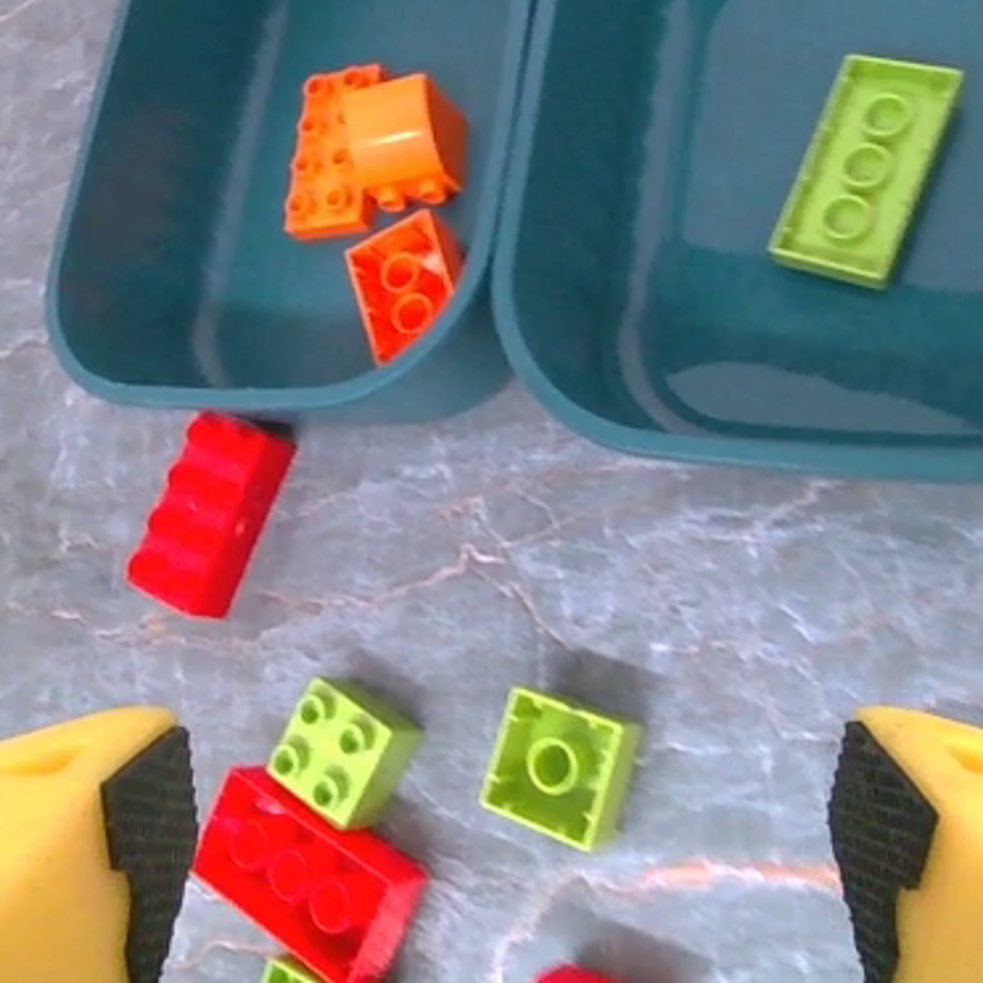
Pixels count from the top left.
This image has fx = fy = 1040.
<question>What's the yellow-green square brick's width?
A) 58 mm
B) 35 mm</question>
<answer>B</answer>
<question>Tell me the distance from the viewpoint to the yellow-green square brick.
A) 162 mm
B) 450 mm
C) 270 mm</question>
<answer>C</answer>
